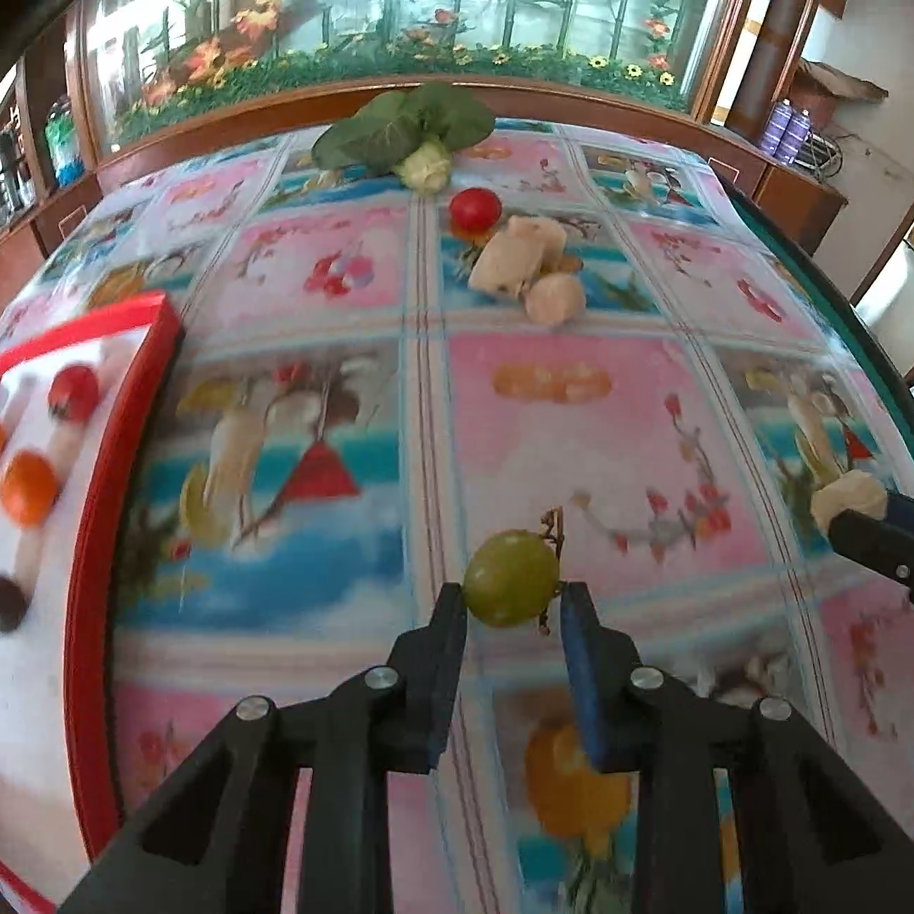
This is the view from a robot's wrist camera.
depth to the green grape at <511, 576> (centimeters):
10.8
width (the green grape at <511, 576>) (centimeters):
2.4
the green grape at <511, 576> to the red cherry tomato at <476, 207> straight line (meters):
0.227
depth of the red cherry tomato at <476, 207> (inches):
8.9
